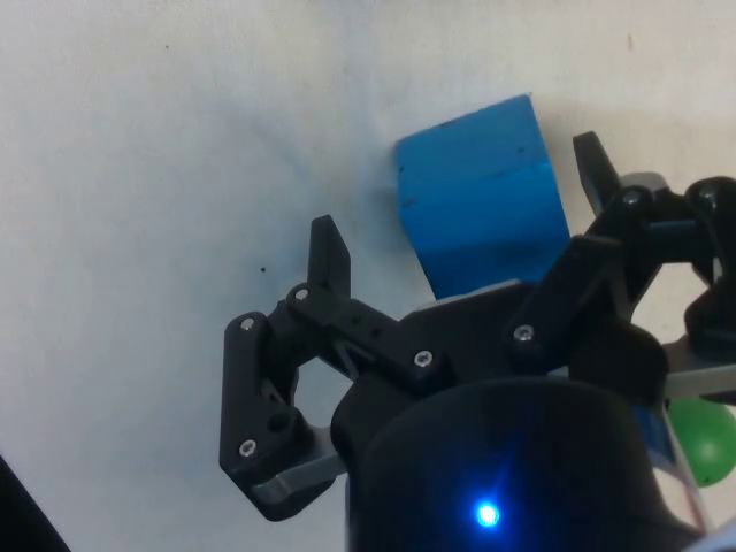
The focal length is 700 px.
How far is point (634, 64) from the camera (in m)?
0.244
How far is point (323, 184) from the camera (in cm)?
27.8
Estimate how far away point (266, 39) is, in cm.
24.3
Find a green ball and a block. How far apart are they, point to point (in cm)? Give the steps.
Green ball: pixel (704, 424), depth ≈ 31.4 cm
Block: pixel (481, 215), depth ≈ 22.3 cm
Difference in the image plane ≈ 14.1 cm
Depth difference = 31.4 - 22.3 = 9.1 cm
Straight-line distance = sqrt(difference in the image plane^2 + depth difference^2) = sqrt(14.1^2 + 9.1^2) = 16.8 cm
